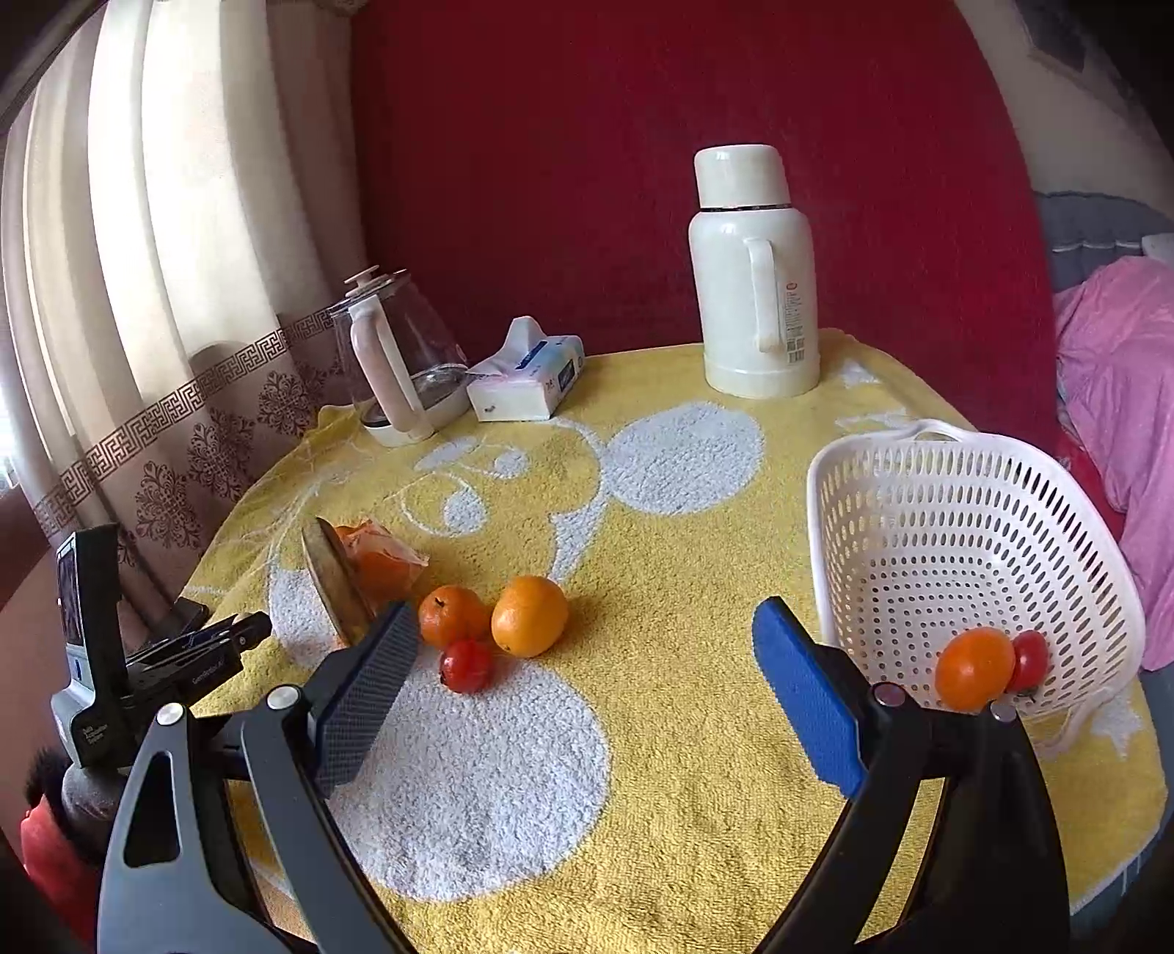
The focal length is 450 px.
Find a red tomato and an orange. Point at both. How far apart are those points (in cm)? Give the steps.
Red tomato: pixel (467, 664), depth: about 21.1 cm
Orange: pixel (532, 610), depth: about 22.1 cm
Difference across the image: about 4.3 cm
Depth difference = 22.1 - 21.1 = 1.0 cm
Straight-line distance = sqrt(difference across the image^2 + depth difference^2) = sqrt(4.3^2 + 1.0^2) = 4.4 cm
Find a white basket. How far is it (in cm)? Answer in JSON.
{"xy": [931, 538], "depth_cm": 20.2}
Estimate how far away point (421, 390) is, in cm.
50.3
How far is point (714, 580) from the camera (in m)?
0.245
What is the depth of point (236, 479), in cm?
60.7
